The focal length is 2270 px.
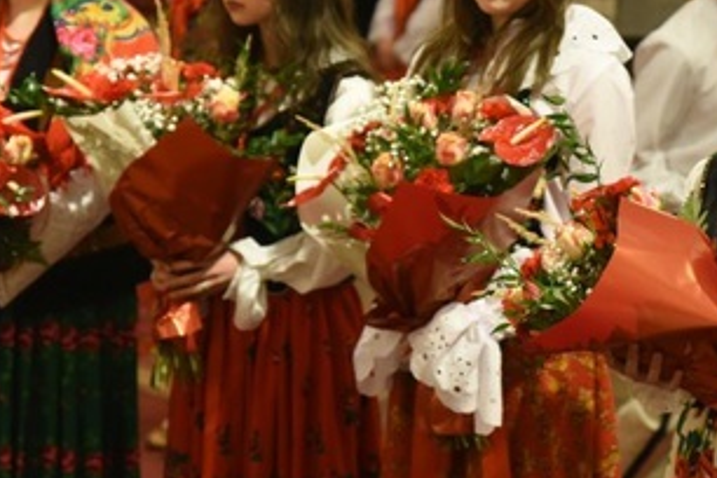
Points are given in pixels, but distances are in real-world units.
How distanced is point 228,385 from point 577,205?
3.13 feet

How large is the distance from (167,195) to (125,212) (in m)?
0.08

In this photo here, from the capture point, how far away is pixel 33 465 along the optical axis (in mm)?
4098

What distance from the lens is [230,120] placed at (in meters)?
3.74

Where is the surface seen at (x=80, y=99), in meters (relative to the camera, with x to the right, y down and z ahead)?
(-0.46, -0.23, 3.77)

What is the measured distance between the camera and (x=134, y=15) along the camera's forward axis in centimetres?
409

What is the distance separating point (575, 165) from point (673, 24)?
1.29 meters

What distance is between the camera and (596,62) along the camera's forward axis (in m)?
3.60

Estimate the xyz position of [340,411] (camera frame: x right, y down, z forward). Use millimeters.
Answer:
(-29, 293, 3883)

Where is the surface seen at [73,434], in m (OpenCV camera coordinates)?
(-0.51, 0.35, 4.08)

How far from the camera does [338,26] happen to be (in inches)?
155

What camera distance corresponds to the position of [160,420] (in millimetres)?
6070

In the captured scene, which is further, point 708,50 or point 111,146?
point 708,50

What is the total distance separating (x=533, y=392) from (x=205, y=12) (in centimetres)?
100

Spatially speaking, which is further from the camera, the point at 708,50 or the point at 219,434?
the point at 708,50

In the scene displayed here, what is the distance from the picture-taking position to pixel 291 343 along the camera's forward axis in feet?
12.7

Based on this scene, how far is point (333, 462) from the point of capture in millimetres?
3888

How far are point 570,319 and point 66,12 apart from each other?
1459 mm

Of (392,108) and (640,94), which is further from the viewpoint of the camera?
(640,94)

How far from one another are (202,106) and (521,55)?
1.77 feet

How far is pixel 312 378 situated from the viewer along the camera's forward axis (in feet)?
12.7
